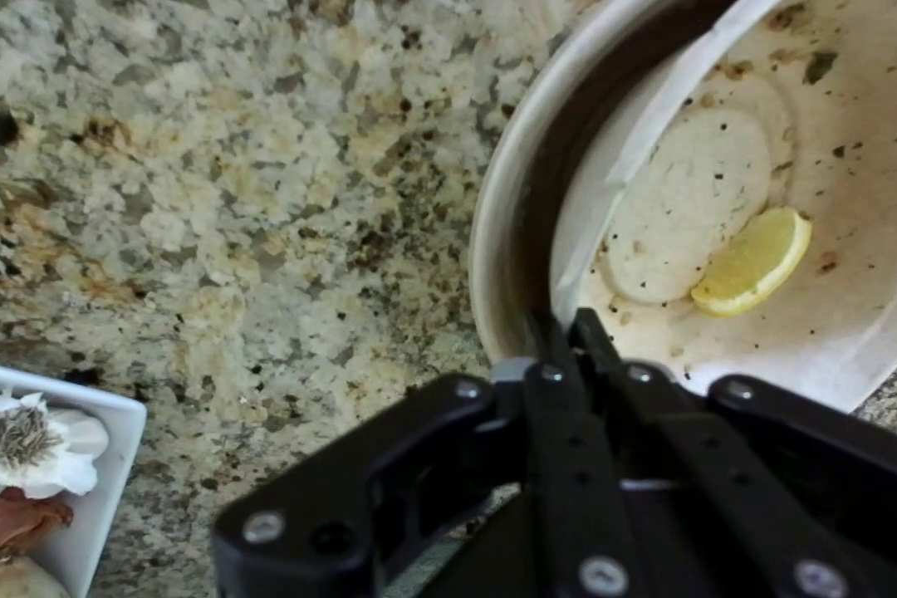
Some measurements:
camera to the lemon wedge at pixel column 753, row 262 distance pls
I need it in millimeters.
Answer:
The lemon wedge at pixel column 753, row 262 appears at a camera distance of 261 mm.
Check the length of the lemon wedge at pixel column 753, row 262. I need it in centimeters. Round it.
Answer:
Measured along its longest side, the lemon wedge at pixel column 753, row 262 is about 6 cm.
